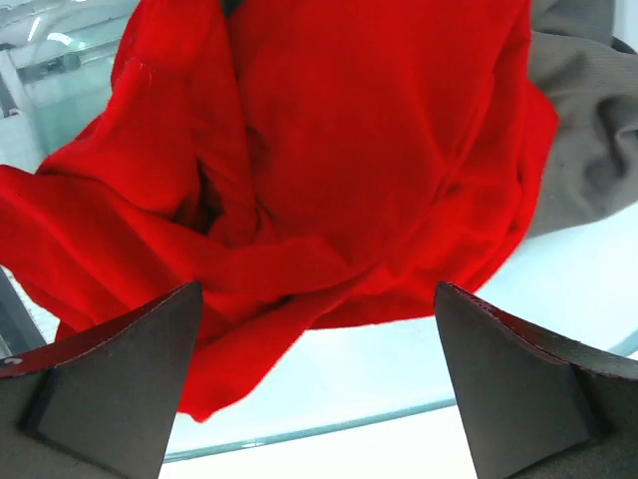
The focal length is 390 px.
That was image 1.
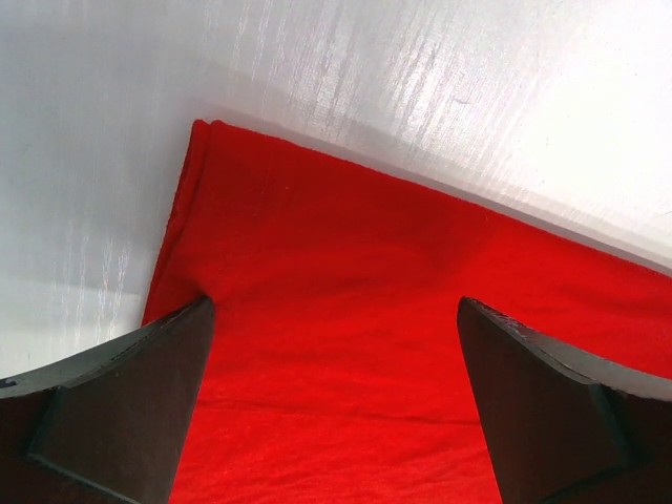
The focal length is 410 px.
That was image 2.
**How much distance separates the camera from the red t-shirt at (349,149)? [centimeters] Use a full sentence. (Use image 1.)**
The red t-shirt at (349,149) lies at roughly 16.8 cm from the camera.

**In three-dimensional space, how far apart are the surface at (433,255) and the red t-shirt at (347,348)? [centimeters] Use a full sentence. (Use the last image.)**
The segment joining the surface at (433,255) and the red t-shirt at (347,348) has a length of 5.7 cm.

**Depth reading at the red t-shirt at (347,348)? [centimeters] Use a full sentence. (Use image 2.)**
Looking through the camera, the red t-shirt at (347,348) is about 18.1 cm away.

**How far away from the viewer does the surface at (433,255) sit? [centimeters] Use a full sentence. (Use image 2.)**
The surface at (433,255) is at a depth of 15.6 cm.

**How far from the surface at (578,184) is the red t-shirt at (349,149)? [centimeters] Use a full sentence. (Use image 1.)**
The segment joining the red t-shirt at (349,149) and the surface at (578,184) has a length of 12.6 cm.

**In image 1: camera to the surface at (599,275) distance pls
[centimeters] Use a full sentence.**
The scene depth at the surface at (599,275) is 27.8 cm.

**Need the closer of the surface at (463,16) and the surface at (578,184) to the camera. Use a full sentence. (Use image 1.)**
Comparing the surface at (463,16) and the surface at (578,184), the smaller distance from the camera belongs to the surface at (463,16).

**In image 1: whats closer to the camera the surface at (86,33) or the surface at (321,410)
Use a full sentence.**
Of the surface at (321,410) and the surface at (86,33), the one nearer the lens is the surface at (86,33).

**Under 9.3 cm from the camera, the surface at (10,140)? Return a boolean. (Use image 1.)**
False

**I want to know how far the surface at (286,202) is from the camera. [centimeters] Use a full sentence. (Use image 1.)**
The surface at (286,202) appears at a camera distance of 17.6 cm.

